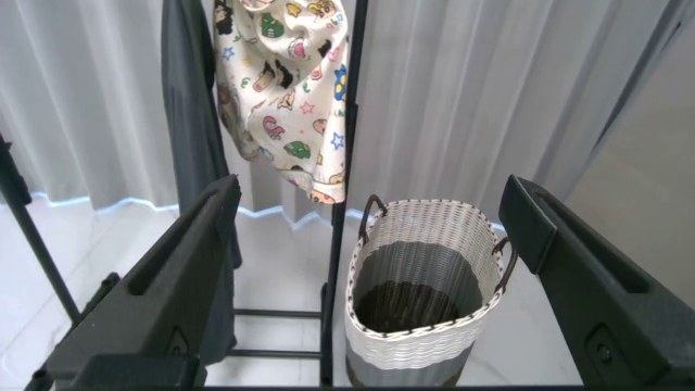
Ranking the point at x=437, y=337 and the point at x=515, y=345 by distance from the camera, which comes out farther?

point at x=515, y=345

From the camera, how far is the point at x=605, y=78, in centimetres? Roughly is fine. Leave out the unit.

130

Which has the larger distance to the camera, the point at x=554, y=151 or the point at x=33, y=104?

point at x=554, y=151

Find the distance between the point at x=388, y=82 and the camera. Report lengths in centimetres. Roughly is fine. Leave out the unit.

128

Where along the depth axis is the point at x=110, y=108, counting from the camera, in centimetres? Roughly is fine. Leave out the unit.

131

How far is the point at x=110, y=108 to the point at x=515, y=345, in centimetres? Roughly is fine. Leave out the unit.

167

